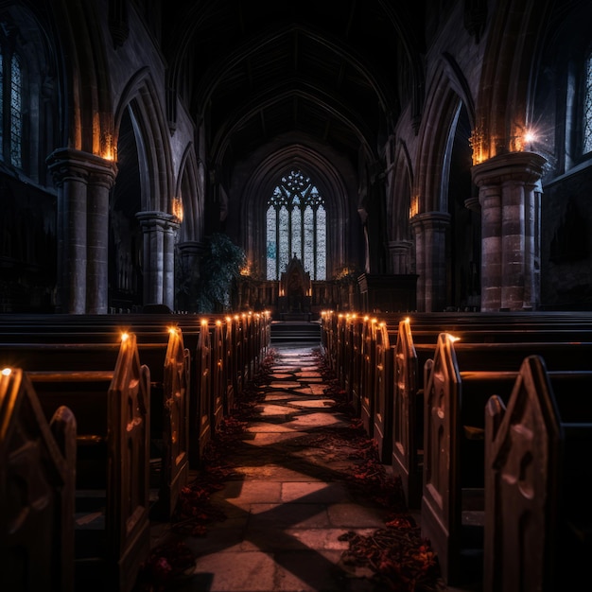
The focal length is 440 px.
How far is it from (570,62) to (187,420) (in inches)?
563

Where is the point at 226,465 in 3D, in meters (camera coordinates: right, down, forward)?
(-0.50, 1.22, 3.20)

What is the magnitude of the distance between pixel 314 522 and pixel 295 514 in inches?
5.3

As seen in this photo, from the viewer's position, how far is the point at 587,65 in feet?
39.2

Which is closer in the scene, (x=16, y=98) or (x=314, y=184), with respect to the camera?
(x=16, y=98)

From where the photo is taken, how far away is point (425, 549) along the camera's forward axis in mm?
1964

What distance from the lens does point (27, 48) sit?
530 inches

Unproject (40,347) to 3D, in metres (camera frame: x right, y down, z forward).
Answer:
(-1.32, 0.27, 2.29)

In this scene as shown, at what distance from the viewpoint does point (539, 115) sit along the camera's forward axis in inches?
504

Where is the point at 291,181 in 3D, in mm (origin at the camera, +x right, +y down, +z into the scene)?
(-249, -6725, 25953)

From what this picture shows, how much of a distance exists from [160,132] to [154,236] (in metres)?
3.01

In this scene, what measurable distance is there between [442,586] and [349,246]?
2303cm

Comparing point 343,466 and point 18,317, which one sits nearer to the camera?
point 343,466

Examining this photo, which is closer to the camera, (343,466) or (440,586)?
(440,586)

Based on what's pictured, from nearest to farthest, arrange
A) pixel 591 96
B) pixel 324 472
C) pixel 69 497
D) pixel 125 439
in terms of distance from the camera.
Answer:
1. pixel 69 497
2. pixel 125 439
3. pixel 324 472
4. pixel 591 96

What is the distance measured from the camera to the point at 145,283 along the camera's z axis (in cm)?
1345

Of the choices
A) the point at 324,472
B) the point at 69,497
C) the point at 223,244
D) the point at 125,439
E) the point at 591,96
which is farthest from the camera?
the point at 223,244

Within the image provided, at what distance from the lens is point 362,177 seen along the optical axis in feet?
73.7

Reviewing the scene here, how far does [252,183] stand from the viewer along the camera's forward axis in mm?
24781

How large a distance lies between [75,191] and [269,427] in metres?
6.57

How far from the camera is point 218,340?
162 inches

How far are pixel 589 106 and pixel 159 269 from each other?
13.0m

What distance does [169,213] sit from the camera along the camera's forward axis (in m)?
13.7
